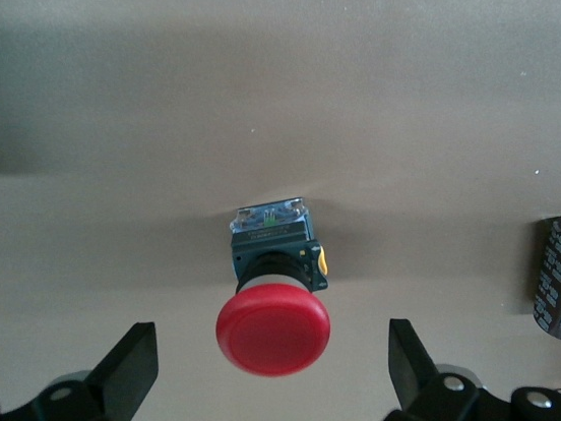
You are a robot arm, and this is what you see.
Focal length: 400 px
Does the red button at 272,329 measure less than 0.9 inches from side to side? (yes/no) no
